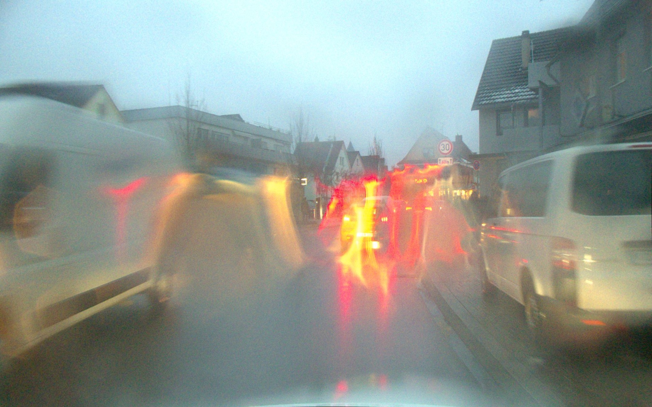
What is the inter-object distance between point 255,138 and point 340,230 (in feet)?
163

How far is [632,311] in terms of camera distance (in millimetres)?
4810

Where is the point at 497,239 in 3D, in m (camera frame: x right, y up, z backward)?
(2.35, -0.53, -7.75)

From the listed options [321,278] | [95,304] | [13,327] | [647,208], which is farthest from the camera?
[321,278]

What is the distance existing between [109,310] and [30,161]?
74.6 inches

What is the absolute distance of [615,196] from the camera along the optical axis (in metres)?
4.96

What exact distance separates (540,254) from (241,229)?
1879 cm

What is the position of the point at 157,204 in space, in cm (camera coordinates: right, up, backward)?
(-246, -6, -775)

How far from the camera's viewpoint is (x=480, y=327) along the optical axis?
670cm

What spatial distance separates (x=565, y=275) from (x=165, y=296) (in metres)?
5.79

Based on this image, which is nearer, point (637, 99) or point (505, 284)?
point (505, 284)

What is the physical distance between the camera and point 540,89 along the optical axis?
87.1 feet

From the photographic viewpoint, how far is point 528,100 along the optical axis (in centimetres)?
3118

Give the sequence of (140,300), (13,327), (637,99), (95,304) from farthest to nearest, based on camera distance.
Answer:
(637,99)
(140,300)
(95,304)
(13,327)

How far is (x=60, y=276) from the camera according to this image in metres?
5.04

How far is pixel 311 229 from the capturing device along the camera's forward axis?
33.1 meters

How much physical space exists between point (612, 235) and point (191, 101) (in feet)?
59.8

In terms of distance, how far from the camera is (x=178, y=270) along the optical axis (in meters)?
8.53

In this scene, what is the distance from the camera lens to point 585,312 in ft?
15.9

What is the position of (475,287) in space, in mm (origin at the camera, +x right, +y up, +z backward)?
(2527, -1456, -9580)

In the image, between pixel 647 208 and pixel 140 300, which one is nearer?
pixel 647 208

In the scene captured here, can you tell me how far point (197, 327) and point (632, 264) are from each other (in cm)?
479
